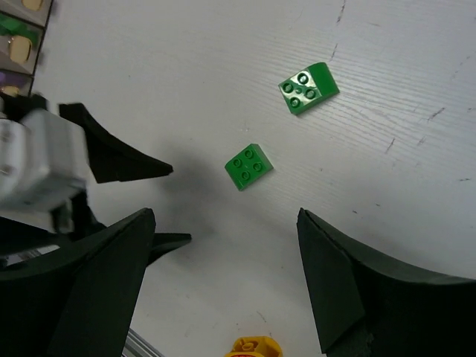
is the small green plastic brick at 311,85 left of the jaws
Nope
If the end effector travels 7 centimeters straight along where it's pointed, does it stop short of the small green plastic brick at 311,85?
Yep
